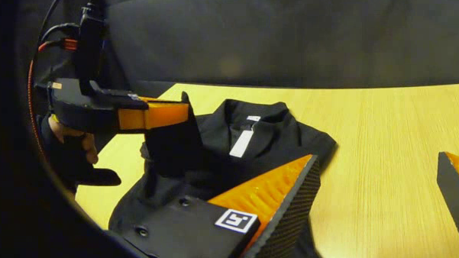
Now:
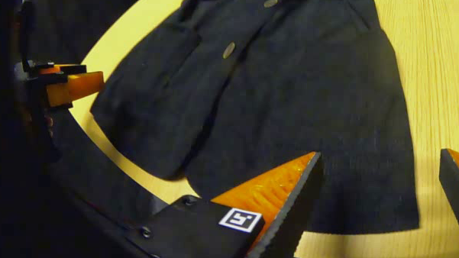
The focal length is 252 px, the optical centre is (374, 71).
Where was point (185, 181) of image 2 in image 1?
out of view
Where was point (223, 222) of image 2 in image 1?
on the gripper
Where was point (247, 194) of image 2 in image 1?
on the gripper
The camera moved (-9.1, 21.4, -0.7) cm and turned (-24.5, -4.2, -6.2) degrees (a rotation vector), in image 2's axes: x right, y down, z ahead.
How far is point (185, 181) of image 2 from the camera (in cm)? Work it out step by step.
Match in image 1: out of view, so can't triangulate
Depth ~ 14.8 cm
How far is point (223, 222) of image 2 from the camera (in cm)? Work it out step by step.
Match in image 1: it moves with the camera, so can't triangulate
Depth ~ 6.0 cm
